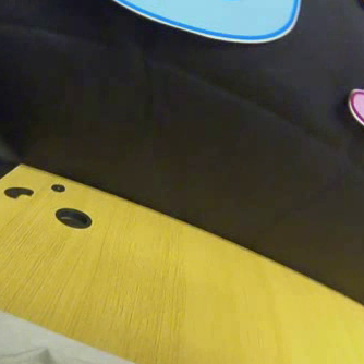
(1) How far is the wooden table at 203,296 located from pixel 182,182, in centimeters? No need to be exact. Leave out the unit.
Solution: 22
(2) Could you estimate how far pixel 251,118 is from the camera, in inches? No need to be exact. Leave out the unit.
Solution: 21
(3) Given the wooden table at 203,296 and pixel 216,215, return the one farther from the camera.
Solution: pixel 216,215
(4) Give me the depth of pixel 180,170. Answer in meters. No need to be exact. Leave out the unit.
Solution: 0.56
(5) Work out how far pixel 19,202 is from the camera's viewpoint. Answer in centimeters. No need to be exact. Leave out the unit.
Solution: 43
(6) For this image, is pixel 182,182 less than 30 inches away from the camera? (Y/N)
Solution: Y
